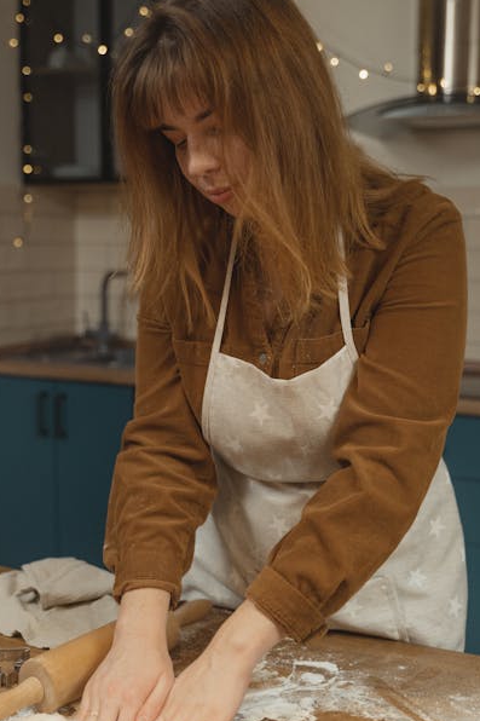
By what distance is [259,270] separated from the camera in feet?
3.91

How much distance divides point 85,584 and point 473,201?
6.29 feet

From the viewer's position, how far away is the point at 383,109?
2360 mm

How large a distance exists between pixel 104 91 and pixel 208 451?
2005mm

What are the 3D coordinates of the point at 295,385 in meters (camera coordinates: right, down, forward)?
(0.07, 0.03, 1.15)

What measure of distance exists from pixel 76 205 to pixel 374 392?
8.13ft

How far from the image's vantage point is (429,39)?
2449 mm

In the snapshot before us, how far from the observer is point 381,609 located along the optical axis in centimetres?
119

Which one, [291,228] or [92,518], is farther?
[92,518]

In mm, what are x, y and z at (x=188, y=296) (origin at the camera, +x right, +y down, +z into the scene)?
(-69, -85, 1183)

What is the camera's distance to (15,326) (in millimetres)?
3062

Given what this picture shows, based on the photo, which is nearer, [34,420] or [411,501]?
[411,501]

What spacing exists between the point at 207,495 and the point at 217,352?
20 cm

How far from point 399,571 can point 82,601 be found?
44 centimetres

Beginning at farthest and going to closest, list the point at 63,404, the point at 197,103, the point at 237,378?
the point at 63,404, the point at 237,378, the point at 197,103

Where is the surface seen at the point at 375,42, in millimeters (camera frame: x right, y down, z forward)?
(422, -990, 2749)

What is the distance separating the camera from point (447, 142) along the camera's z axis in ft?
8.88

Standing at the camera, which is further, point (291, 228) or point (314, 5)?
point (314, 5)

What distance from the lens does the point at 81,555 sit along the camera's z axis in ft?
9.12

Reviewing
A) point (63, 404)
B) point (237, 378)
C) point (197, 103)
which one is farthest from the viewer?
point (63, 404)

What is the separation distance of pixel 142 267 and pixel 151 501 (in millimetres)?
303

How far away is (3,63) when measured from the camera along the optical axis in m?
2.92

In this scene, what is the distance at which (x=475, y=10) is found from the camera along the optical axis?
2390mm
